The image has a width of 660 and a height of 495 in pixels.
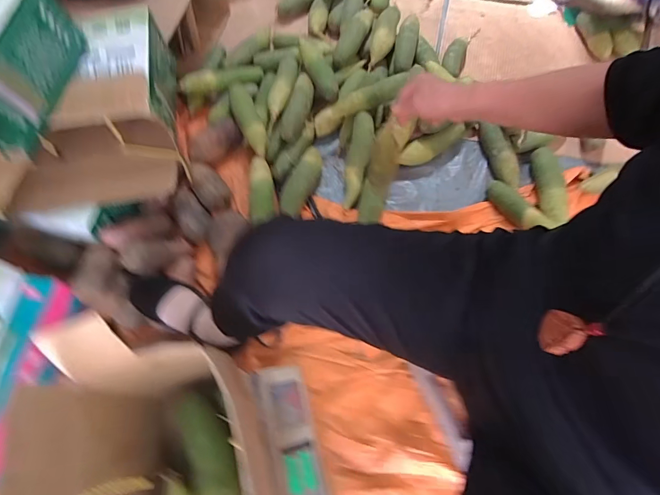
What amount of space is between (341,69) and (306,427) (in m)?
0.878

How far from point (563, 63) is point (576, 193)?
45.4cm

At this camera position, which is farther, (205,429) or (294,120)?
(294,120)

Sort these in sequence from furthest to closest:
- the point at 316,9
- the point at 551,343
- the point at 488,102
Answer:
1. the point at 316,9
2. the point at 488,102
3. the point at 551,343

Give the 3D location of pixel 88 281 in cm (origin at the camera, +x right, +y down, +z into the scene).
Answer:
(-46.1, 6.4, 71.2)

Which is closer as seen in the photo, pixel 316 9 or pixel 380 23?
pixel 380 23

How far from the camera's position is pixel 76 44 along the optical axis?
0.691 meters

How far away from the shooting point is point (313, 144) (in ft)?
3.132

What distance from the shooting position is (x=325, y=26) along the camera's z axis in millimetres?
1103

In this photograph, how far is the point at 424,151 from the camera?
0.919 m

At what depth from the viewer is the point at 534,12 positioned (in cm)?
118.8

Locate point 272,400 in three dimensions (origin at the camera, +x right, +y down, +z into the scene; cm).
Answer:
(-10.2, 27.4, 66.6)

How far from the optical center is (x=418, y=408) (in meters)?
0.726

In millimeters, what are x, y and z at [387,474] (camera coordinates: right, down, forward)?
(103, 409, 672)

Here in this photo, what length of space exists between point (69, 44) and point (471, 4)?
1122mm

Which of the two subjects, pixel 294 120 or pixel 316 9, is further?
pixel 316 9

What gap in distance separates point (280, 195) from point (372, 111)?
312 mm

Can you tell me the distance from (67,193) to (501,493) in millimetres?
913

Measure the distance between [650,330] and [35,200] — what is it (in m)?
0.975

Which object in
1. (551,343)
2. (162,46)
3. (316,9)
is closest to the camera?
(551,343)

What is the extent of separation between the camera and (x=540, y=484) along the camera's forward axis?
1.169 feet

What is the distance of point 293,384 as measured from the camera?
712 mm

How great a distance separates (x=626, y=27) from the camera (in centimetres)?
107.8
